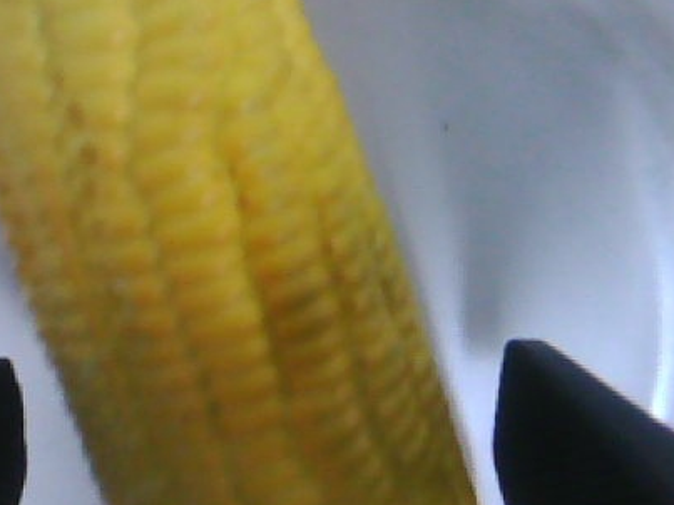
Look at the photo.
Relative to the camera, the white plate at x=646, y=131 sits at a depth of 0.129 metres.
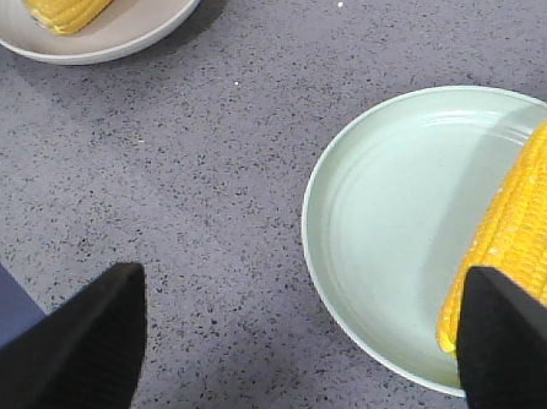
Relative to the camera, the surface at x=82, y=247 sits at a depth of 0.396 metres.
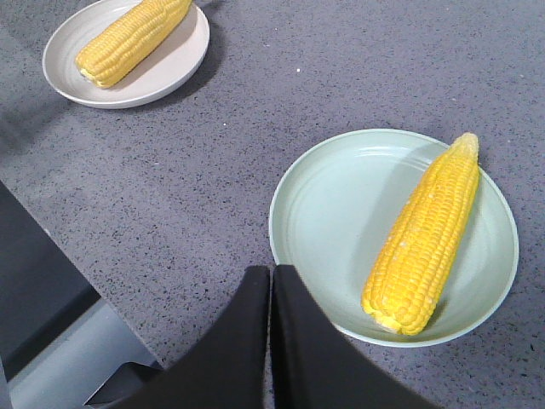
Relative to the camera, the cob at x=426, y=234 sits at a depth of 0.306 metres.
